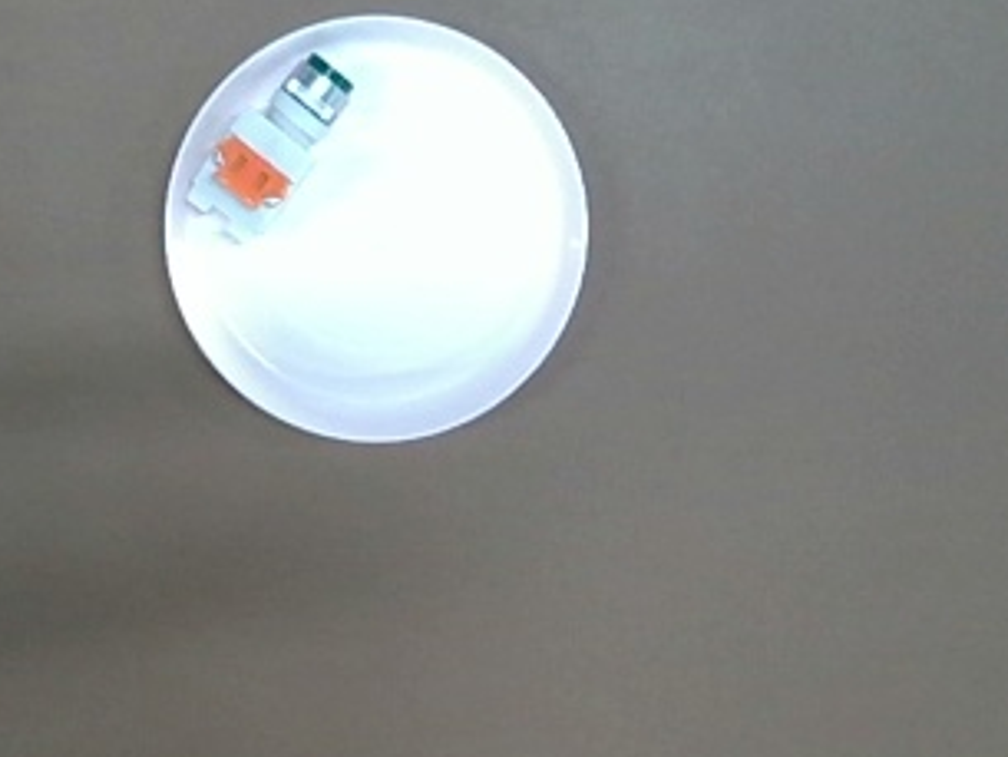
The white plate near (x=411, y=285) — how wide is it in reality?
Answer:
roughly 18.4 cm
